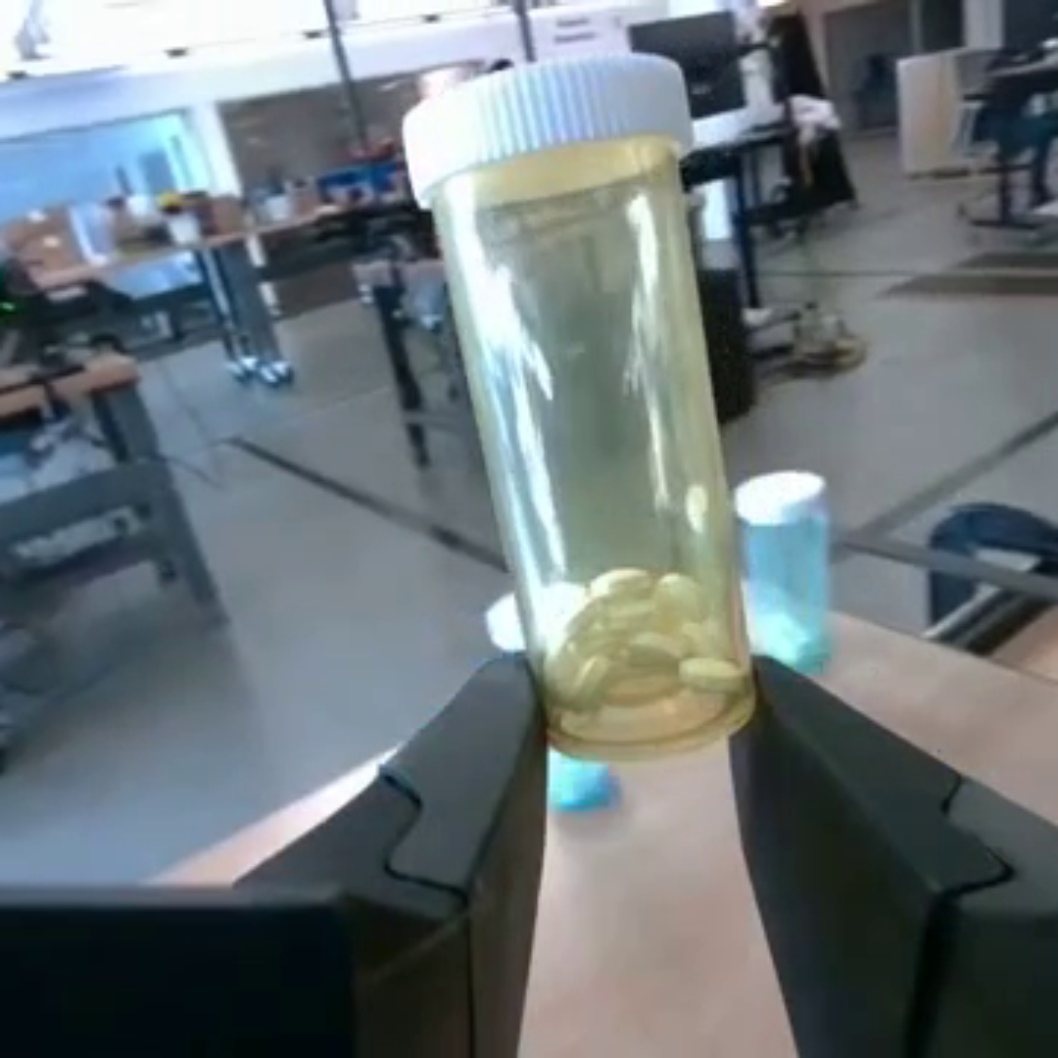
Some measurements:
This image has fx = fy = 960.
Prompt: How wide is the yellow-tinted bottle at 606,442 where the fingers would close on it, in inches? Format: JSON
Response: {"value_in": 1.0}

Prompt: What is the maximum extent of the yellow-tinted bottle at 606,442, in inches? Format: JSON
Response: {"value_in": 2.6}

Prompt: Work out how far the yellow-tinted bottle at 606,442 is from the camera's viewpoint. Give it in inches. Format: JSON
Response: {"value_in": 3.7}

